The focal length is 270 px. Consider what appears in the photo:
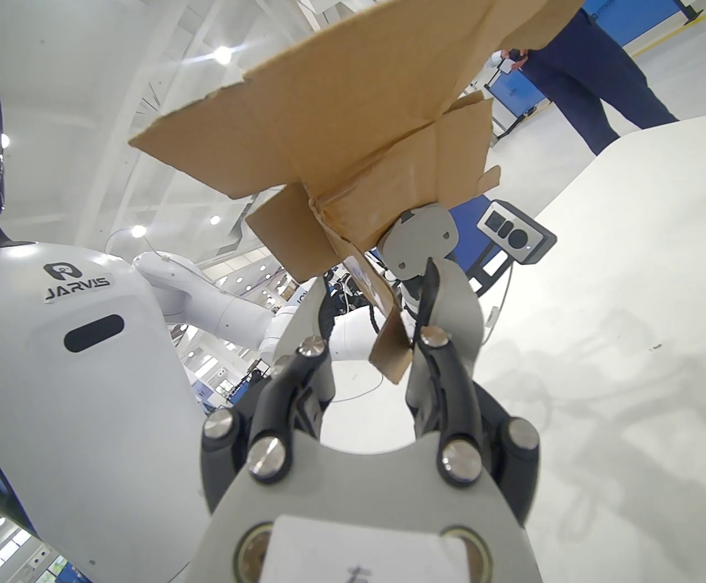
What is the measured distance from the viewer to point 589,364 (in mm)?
309

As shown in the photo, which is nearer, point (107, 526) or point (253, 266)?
point (107, 526)

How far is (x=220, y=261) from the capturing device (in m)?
6.052

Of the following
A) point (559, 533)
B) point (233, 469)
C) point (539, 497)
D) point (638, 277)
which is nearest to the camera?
point (233, 469)

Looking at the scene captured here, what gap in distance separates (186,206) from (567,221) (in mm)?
6156

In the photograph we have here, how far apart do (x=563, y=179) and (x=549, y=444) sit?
2644 mm

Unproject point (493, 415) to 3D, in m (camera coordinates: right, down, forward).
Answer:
(0.037, 0.037, 0.072)

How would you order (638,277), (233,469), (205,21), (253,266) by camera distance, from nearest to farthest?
(233,469), (638,277), (205,21), (253,266)

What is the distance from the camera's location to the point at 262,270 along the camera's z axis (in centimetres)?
648.3

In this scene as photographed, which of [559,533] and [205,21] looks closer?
[559,533]

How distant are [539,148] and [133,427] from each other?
4252mm

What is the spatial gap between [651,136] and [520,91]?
516.1 centimetres

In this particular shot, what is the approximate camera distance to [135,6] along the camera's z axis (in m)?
2.712

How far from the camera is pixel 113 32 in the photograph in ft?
8.961

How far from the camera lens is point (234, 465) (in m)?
0.063

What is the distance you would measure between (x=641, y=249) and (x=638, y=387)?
216mm

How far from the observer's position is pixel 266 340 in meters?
0.490

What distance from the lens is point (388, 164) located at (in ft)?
0.473

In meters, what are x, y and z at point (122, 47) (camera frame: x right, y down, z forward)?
(-2.912, -2.825, 2.899)

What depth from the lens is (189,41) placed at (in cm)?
350.6

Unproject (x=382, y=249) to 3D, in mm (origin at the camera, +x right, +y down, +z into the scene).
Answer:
(17, -22, 193)

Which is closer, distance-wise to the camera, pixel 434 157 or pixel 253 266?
pixel 434 157

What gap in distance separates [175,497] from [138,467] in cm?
5.5
